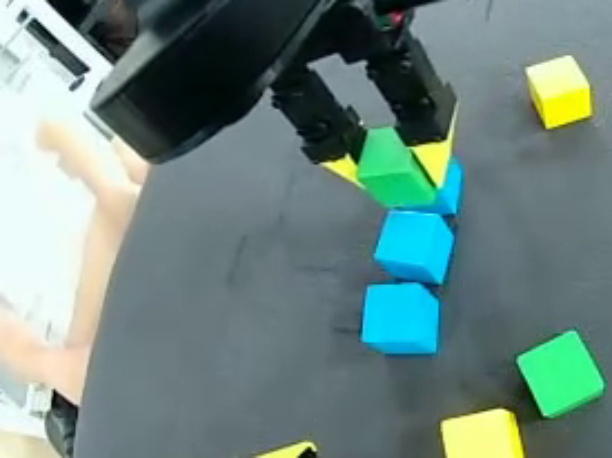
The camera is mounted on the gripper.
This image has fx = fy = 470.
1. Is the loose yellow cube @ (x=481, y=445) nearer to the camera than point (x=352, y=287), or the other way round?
loose yellow cube @ (x=481, y=445)
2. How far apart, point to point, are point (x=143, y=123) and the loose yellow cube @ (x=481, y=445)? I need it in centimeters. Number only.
17.6
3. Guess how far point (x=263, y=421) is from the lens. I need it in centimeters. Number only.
27.8
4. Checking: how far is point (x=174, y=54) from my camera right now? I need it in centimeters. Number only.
10.8
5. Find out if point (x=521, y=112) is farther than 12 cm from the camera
yes
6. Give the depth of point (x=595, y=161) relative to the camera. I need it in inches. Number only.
9.0
